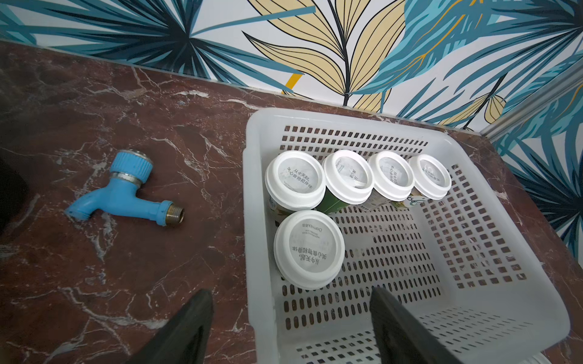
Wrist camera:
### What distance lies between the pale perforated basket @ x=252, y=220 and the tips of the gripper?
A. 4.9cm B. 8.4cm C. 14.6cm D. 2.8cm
B. 8.4cm

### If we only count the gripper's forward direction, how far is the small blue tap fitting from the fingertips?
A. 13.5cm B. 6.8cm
A. 13.5cm

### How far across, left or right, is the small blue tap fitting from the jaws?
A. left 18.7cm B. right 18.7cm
A. left 18.7cm

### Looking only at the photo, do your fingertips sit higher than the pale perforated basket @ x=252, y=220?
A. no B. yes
A. no

